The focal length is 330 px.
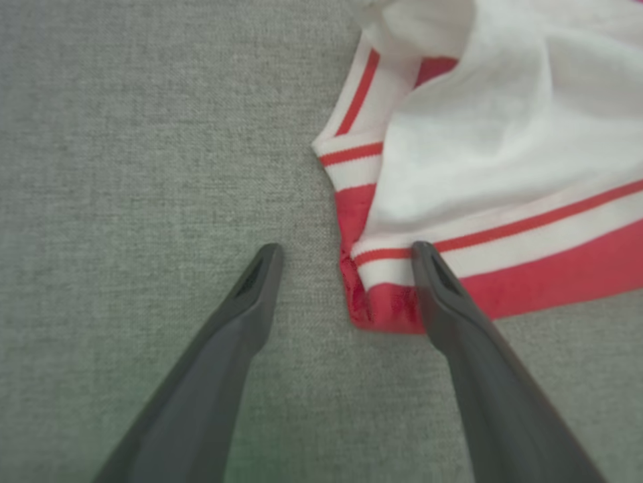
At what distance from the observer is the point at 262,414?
3.47 inches

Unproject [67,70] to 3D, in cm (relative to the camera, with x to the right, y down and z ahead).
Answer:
(-7.6, -5.1, 9.6)

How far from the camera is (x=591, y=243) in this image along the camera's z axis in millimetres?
102

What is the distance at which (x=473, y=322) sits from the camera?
0.071 meters

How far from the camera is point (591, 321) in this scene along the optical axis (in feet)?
0.321

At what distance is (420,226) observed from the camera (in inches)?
3.87

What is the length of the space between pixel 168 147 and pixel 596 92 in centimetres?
14.1

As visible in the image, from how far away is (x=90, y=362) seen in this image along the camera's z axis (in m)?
0.086

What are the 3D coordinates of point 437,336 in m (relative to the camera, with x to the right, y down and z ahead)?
(0.028, 0.023, 0.080)

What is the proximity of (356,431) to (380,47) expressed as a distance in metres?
0.114

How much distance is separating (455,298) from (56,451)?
106mm

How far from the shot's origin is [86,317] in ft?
0.285

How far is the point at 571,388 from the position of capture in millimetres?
94

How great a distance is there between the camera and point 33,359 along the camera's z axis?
8.4cm

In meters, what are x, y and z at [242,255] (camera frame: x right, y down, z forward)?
(-0.022, 0.004, 0.092)

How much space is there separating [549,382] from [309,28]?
13.4 cm

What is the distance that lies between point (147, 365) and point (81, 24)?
10.5 cm
